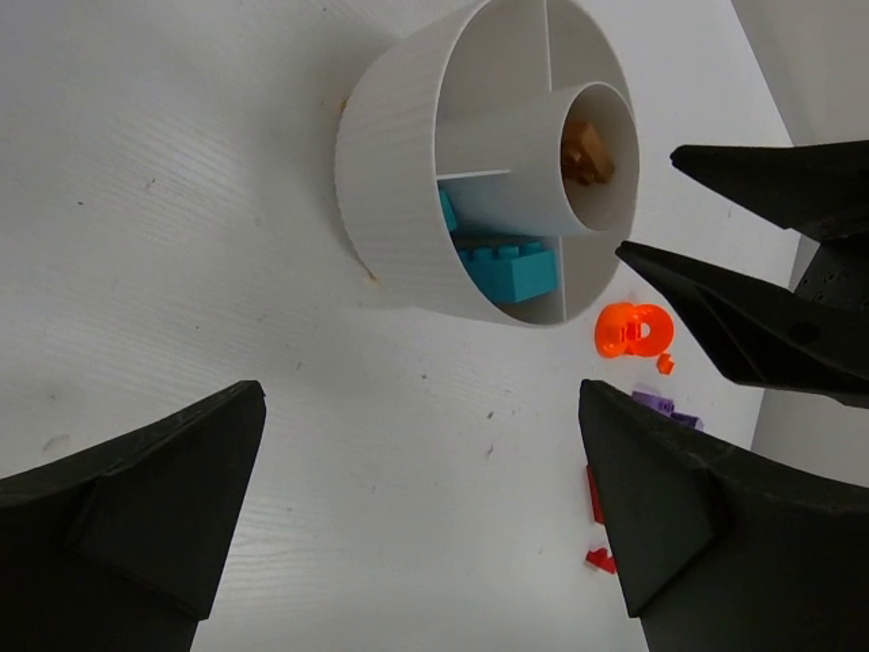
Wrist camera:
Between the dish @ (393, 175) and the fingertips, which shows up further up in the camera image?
The dish @ (393, 175) is further up in the camera image.
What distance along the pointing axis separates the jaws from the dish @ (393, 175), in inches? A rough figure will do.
That'd be 4 inches.
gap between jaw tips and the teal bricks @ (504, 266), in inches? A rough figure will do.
4 inches from the fingertips.
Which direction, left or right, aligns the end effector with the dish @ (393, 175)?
Left for the dish @ (393, 175).
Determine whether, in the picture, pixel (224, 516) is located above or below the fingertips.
In the picture, pixel (224, 516) is below the fingertips.
